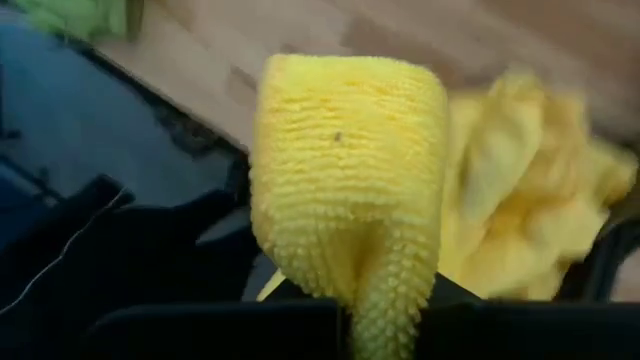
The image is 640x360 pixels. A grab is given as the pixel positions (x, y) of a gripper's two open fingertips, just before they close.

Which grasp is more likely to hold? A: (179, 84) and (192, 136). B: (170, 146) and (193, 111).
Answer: B

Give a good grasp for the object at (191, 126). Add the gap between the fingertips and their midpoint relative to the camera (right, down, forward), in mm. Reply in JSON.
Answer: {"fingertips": [[176, 107], [189, 156]], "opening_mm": 71, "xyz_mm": [-202, -68, 454]}

